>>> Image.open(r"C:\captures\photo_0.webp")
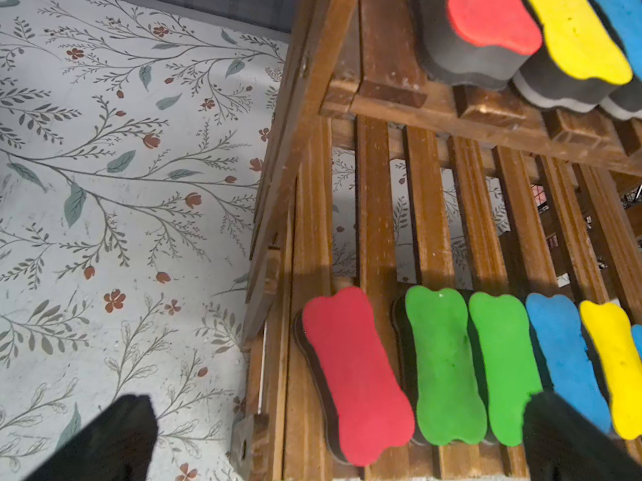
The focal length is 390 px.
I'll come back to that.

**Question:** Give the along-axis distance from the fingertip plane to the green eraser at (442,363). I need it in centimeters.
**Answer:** 7.7 centimetres.

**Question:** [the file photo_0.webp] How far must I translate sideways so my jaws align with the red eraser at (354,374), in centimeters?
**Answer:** Right by 1.0 centimetres.

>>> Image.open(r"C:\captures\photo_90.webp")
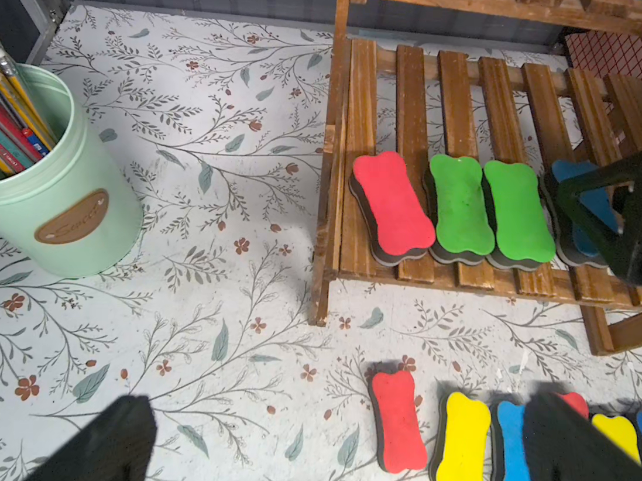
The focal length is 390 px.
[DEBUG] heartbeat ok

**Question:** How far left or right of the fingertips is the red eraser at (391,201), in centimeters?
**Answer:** Right by 3.9 centimetres.

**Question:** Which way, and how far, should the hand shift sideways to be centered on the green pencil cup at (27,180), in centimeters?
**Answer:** Left by 20.2 centimetres.

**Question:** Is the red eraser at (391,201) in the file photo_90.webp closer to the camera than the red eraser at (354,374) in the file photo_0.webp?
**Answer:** No.

